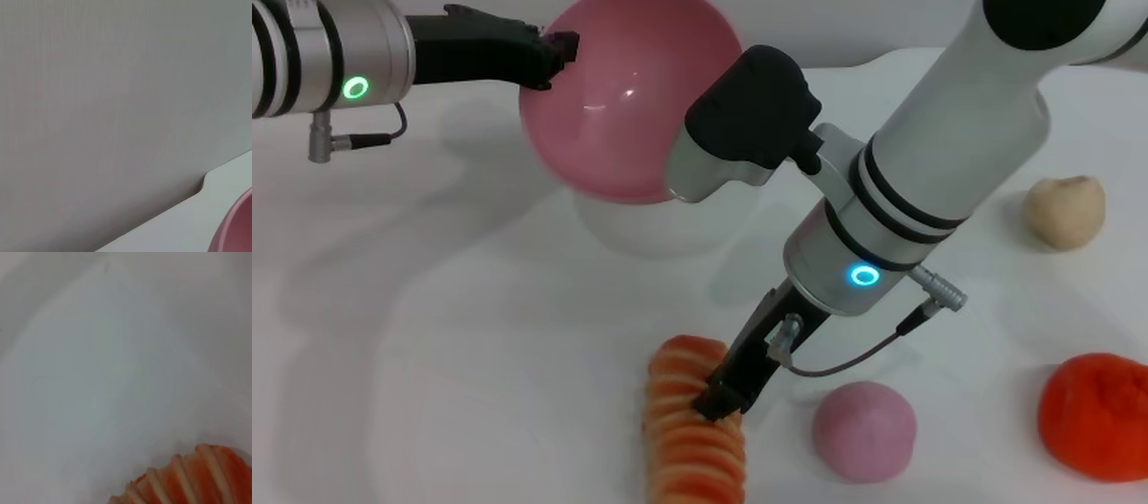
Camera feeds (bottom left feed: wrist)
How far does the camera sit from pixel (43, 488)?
0.24 m
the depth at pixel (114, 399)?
0.25 m
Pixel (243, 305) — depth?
0.25 m
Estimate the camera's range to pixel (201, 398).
0.24 m
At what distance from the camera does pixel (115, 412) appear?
0.25 m
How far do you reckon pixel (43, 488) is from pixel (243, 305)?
0.21 m
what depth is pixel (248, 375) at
0.23 m
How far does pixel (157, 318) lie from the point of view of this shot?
0.27 m
